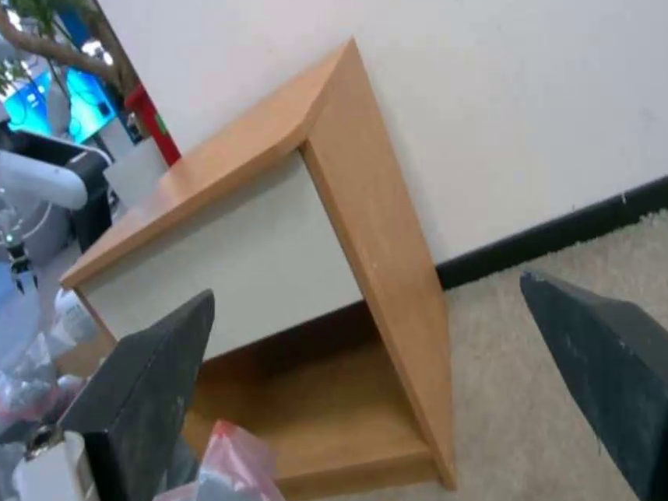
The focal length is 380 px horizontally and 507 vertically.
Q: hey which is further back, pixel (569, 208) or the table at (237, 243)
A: pixel (569, 208)
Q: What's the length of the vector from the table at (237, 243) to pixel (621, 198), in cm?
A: 68.3 cm
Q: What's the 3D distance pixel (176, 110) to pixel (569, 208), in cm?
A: 77.3 cm
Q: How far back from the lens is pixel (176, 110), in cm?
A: 75.8 cm
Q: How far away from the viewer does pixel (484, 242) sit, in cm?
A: 76.6 cm
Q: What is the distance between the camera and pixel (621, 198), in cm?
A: 67.7 cm
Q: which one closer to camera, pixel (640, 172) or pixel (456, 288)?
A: pixel (640, 172)
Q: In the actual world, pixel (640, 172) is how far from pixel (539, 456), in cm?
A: 42.7 cm
